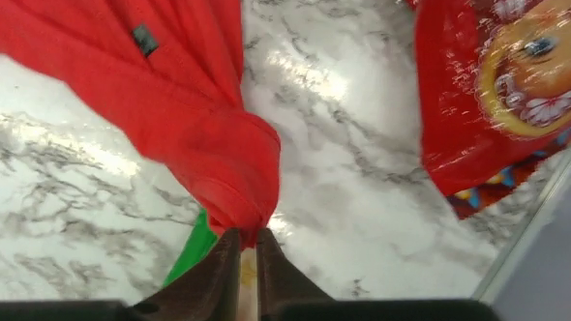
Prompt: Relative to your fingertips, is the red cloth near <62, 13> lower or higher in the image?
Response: Higher

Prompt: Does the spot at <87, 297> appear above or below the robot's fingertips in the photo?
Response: Below

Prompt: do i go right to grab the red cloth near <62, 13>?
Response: No

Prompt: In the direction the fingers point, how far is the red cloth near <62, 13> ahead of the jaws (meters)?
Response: 0.148 m

